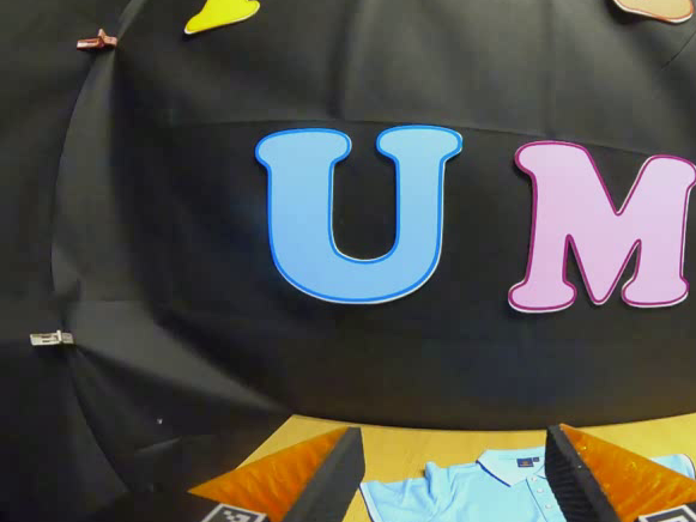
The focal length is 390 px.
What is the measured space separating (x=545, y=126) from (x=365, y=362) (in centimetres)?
55.9

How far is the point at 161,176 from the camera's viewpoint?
701mm

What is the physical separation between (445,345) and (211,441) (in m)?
0.601

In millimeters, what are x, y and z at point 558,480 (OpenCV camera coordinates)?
(69, 93, 104)

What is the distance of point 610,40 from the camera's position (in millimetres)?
472

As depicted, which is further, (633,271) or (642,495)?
(633,271)

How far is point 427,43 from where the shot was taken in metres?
0.559

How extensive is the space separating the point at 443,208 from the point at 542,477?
0.553 metres

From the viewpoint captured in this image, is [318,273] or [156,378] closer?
[318,273]

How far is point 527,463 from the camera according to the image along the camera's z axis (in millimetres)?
562

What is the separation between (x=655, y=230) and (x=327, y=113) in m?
0.603

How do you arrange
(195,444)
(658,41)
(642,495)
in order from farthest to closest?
(195,444) > (658,41) > (642,495)

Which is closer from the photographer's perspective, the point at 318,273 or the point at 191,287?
the point at 318,273

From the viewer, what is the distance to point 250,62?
0.637 m

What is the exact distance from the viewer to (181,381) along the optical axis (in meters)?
0.735

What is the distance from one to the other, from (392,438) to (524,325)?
1.247 feet

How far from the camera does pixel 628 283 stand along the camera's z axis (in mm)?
523

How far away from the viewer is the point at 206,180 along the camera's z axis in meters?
0.674

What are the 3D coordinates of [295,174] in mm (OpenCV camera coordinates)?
(-93, -159, 626)

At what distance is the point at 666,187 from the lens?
1.572ft

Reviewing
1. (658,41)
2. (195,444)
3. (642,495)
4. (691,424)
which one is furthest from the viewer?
(195,444)

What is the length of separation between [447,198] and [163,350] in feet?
2.144

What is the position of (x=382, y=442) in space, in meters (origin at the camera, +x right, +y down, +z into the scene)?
(0.045, 0.409, 0.700)
